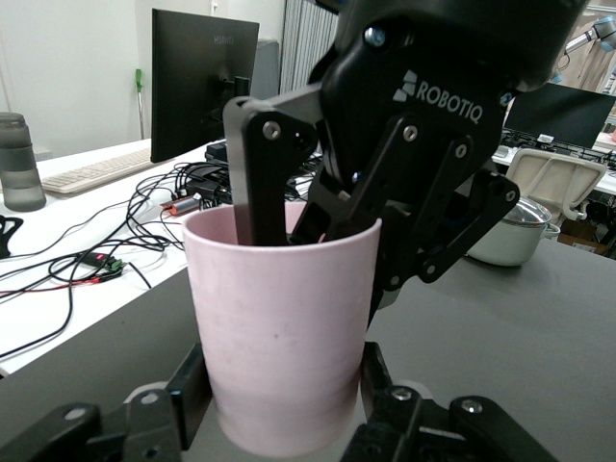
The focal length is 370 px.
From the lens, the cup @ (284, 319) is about 103mm away.
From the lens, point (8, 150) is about 799mm away.
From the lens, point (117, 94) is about 2351mm away.
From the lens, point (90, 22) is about 2084mm away.
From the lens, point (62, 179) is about 1001mm away.
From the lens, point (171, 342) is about 595mm away.
